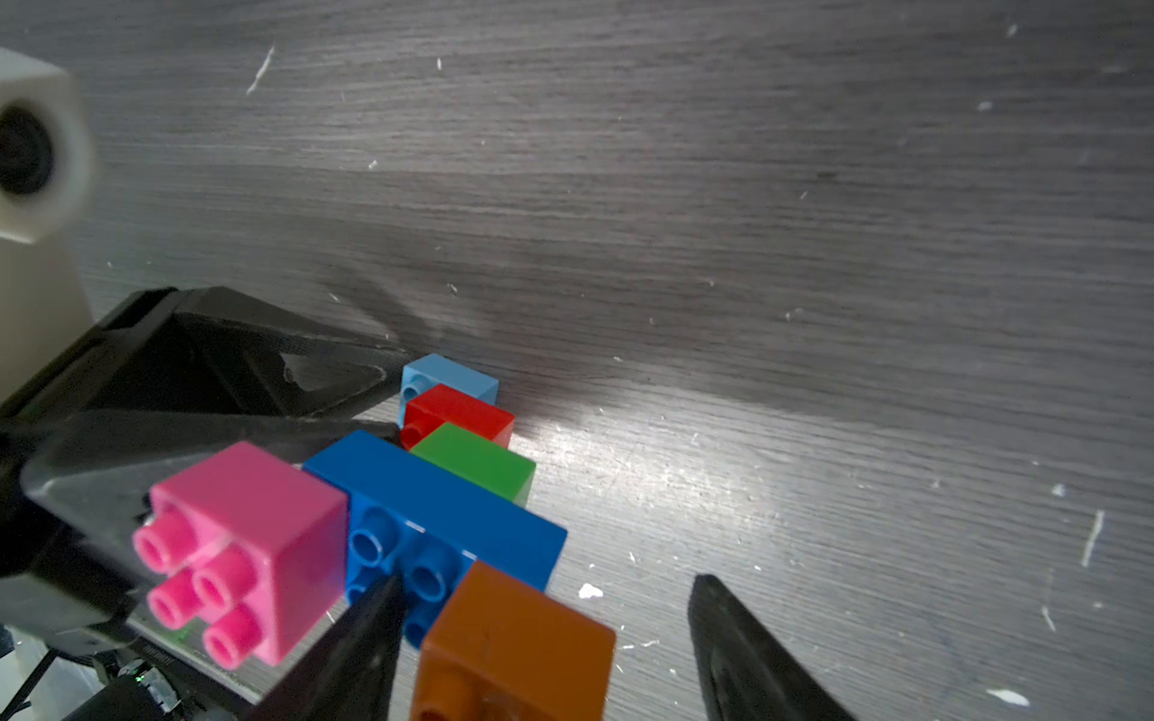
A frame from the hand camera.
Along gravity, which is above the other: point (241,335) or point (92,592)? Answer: The one that's higher is point (92,592).
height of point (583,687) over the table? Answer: Relative to the table, the height of point (583,687) is 8.5 cm.
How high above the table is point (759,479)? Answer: Measured up from the table, point (759,479) is at 0.0 cm.
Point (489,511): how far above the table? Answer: Point (489,511) is 6.4 cm above the table.
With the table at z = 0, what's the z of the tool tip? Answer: The tool tip's height over the table is 6.3 cm.
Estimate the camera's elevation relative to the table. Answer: The camera is 13.5 cm above the table.
